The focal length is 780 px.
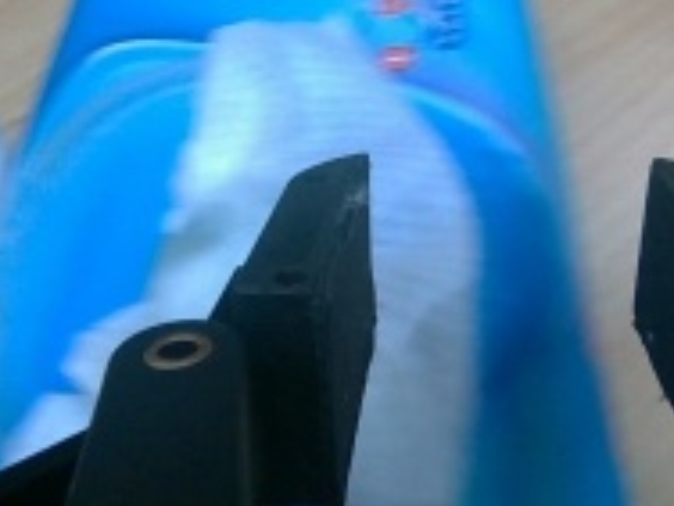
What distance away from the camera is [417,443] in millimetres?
112

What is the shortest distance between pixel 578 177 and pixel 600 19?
6.3 centimetres

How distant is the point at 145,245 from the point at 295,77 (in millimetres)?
45

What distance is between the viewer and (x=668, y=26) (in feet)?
0.744

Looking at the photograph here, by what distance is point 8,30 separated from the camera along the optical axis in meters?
0.314

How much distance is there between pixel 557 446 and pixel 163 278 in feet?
0.235

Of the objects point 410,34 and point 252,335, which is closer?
point 252,335

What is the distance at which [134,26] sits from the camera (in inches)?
7.31

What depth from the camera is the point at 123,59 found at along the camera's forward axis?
0.589 ft

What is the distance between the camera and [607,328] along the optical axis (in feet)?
0.606

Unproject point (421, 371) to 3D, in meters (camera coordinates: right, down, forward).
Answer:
(0.013, 0.017, 0.116)

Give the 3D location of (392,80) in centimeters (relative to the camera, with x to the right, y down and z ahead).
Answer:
(1.2, -3.5, 15.7)

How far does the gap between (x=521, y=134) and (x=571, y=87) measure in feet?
0.284

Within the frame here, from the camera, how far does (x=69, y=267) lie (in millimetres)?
149

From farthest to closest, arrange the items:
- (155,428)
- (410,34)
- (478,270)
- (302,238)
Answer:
(410,34), (478,270), (302,238), (155,428)

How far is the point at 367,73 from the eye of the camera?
15.7cm

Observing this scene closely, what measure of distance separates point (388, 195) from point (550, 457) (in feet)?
0.170

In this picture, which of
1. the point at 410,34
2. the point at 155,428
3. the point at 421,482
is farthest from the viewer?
the point at 410,34

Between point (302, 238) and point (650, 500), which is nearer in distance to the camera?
point (302, 238)

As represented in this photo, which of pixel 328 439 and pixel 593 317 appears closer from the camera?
pixel 328 439

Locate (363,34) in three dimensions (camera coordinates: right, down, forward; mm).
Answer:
(6, -48, 166)

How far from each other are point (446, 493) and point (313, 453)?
1.82 inches

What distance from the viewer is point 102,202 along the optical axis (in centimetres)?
15.5
